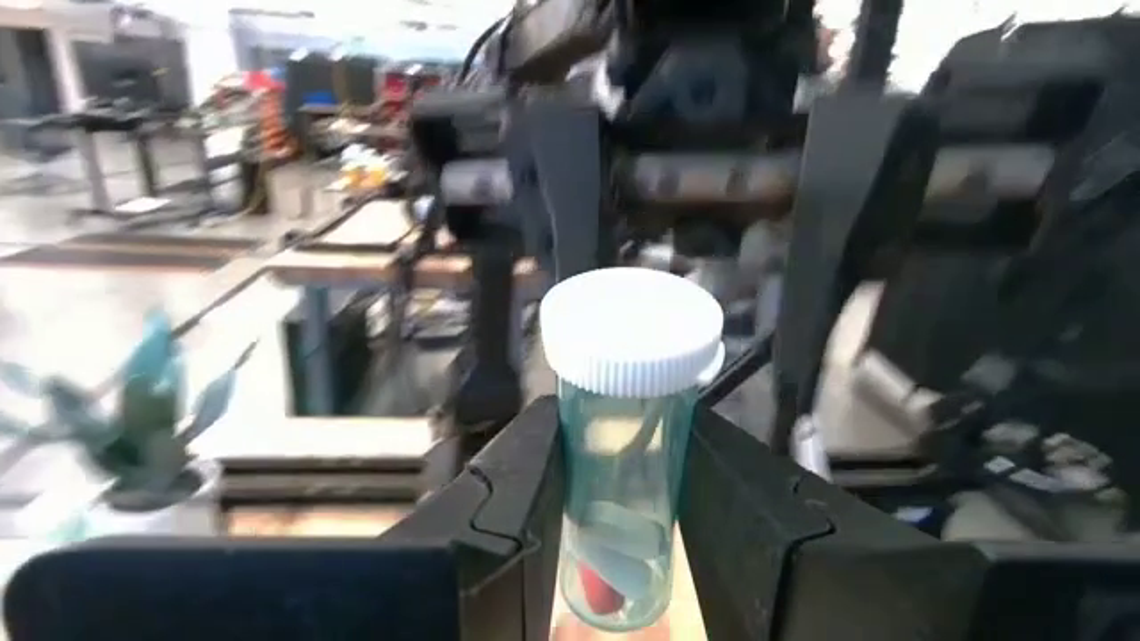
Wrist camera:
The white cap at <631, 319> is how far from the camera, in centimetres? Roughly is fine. The camera is 9 centimetres from the white cap at <631, 319>.
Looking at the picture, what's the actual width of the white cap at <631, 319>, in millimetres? My estimate is 27 millimetres.
